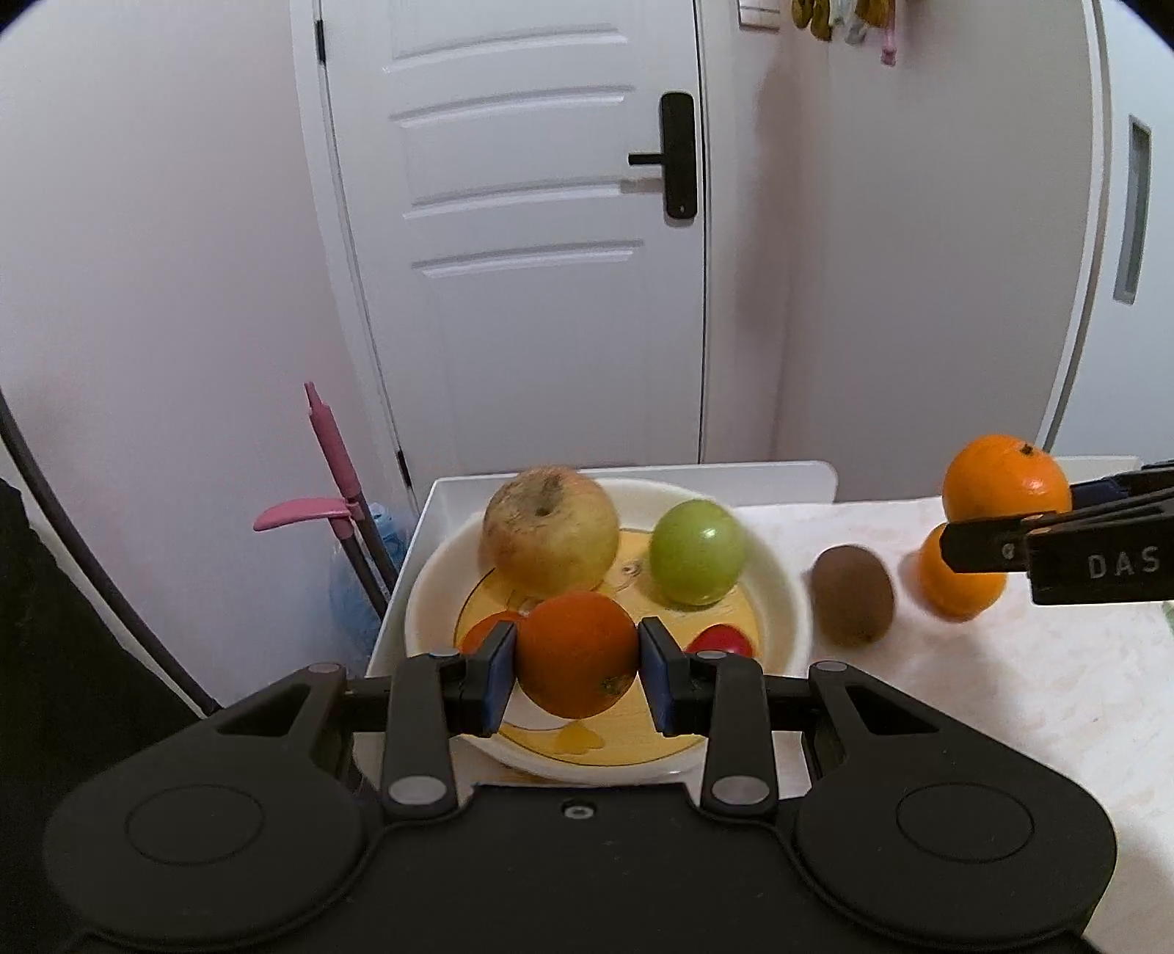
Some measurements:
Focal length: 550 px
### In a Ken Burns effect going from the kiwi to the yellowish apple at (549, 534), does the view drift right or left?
left

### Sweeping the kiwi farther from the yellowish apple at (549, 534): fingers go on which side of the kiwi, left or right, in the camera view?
left

